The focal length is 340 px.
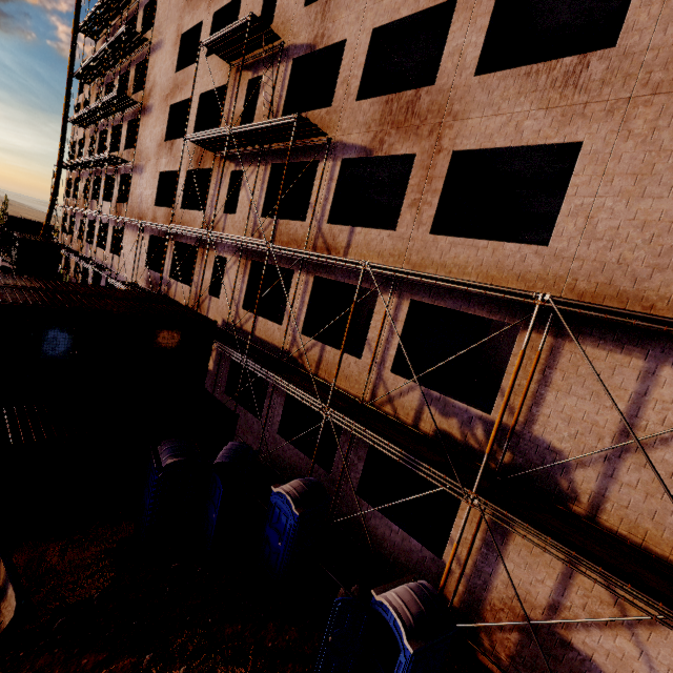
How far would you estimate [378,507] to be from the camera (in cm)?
967

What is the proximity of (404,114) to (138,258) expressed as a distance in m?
19.9

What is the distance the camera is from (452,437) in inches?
336

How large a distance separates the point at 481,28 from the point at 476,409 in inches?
377

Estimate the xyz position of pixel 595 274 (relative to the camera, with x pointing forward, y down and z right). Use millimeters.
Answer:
(6793, -1242, 5233)

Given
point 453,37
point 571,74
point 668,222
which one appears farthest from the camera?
point 453,37

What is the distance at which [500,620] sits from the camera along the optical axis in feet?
25.1

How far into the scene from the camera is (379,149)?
1041 centimetres

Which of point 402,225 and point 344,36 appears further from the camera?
point 344,36

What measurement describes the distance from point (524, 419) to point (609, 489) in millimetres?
1853

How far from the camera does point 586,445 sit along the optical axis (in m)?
6.77

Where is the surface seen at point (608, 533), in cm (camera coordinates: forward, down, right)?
(630, 369, 509)

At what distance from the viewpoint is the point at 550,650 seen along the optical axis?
7.01 meters

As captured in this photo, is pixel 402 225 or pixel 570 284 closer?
pixel 570 284

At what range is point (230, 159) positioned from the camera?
52.5 ft

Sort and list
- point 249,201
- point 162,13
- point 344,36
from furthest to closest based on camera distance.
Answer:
point 162,13
point 249,201
point 344,36

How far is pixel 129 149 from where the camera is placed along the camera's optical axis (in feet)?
83.4

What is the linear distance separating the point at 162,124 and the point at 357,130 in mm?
17254

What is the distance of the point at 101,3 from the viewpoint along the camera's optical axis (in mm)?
26688

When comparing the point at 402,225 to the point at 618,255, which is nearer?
the point at 618,255

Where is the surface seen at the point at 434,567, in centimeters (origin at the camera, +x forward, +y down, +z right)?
(869, 596, 254)

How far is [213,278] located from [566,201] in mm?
14683

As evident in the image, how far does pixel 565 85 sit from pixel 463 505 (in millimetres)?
9806
